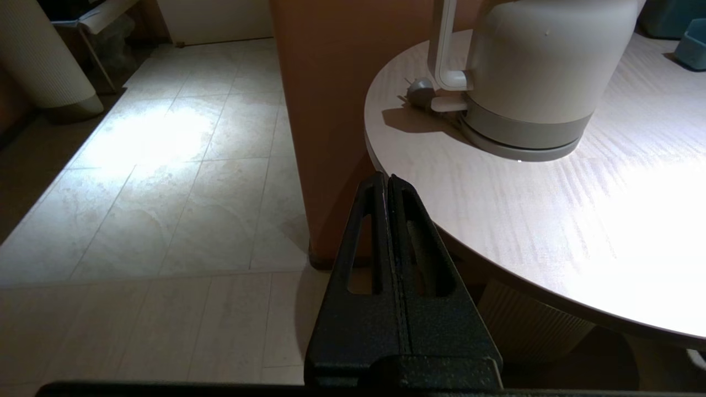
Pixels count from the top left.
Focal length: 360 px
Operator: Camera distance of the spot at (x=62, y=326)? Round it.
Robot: Roughly 1.14 m
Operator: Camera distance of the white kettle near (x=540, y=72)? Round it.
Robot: Roughly 0.33 m
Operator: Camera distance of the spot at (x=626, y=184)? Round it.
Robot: Roughly 0.37 m
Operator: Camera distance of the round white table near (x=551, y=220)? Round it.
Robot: Roughly 0.34 m
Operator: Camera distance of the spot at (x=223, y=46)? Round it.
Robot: Roughly 2.63 m
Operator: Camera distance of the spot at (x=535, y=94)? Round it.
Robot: Roughly 0.35 m
